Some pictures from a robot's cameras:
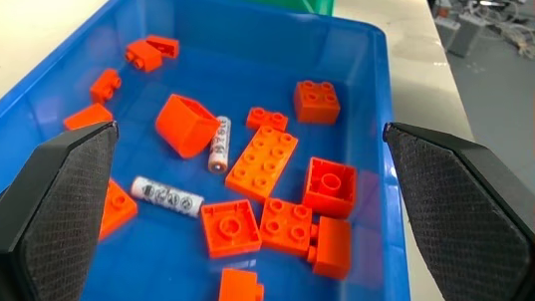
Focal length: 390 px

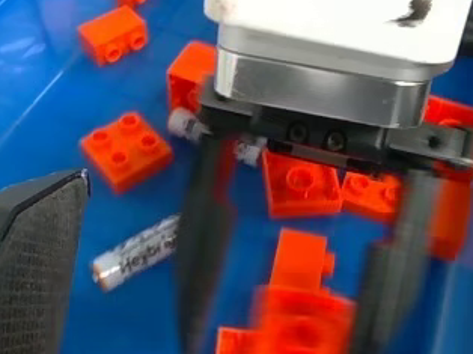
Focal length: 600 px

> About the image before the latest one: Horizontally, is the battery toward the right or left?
left
